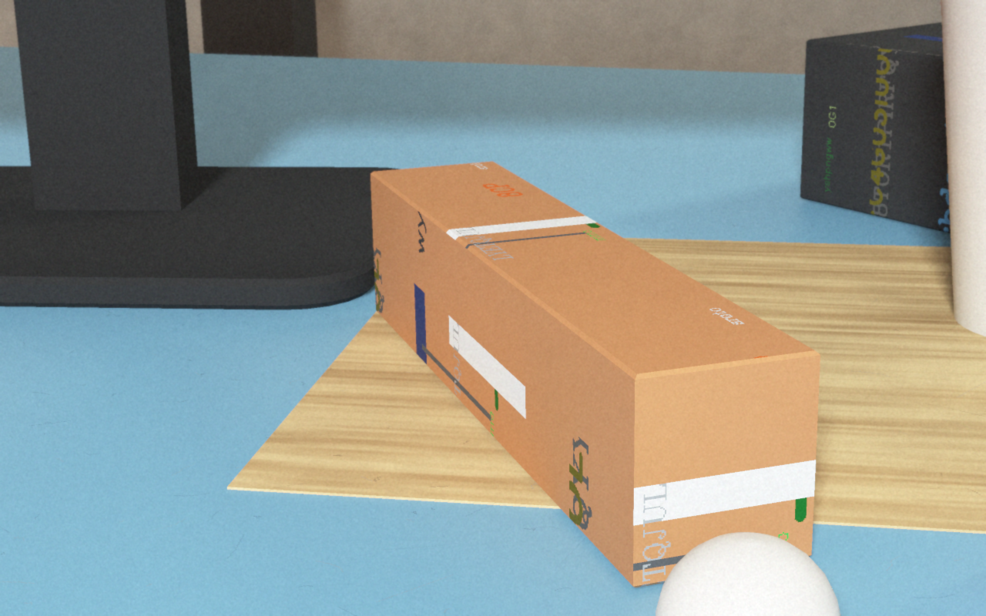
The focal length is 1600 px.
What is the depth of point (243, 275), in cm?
49.8
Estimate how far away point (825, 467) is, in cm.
36.7
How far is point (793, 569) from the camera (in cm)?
25.7
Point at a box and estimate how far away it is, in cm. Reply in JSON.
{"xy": [599, 366], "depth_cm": 31.5}
